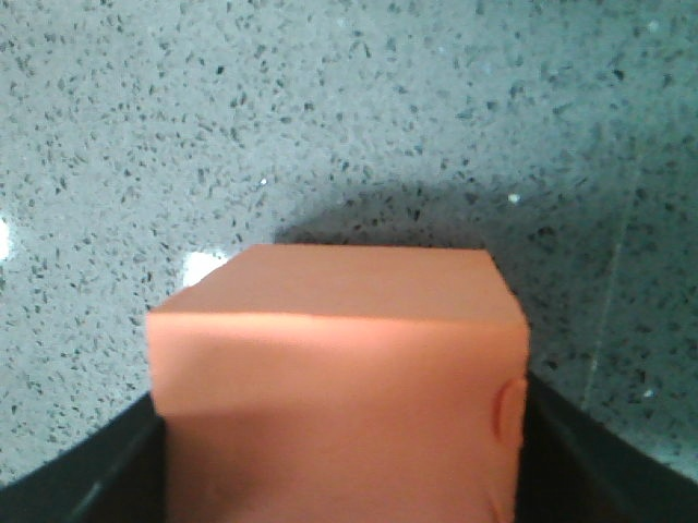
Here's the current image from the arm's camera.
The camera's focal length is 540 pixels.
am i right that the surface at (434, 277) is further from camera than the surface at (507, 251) no
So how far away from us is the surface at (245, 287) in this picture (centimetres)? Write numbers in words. ten centimetres
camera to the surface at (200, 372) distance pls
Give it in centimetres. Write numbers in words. nine centimetres
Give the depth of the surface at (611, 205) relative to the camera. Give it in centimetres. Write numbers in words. thirteen centimetres
